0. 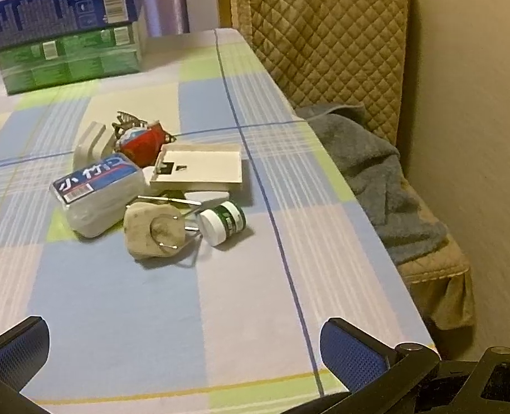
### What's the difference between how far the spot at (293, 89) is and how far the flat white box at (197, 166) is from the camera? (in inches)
19.4 in

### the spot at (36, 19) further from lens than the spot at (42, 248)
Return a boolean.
true

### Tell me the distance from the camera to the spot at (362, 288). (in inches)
12.9 in

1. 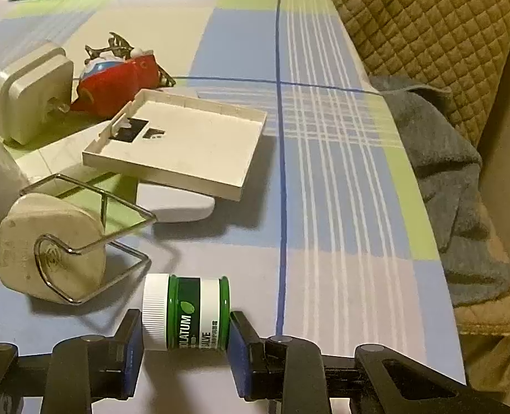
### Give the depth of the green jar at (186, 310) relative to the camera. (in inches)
5.3 in

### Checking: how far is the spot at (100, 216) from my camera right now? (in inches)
8.8 in

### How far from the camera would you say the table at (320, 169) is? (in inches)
10.5 in

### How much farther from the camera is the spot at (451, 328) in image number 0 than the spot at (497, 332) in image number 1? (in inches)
11.3 in

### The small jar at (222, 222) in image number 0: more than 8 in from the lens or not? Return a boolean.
true

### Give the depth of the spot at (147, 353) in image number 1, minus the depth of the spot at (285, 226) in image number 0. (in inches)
-8.5 in

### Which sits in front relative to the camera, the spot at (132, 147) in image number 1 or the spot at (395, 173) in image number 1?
the spot at (132, 147) in image number 1

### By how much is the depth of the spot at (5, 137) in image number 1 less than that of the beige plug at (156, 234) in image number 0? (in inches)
3.1 in

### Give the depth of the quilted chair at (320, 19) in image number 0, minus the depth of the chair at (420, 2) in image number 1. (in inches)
8.7 in

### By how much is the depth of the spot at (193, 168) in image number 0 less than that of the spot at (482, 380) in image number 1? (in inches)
8.1 in

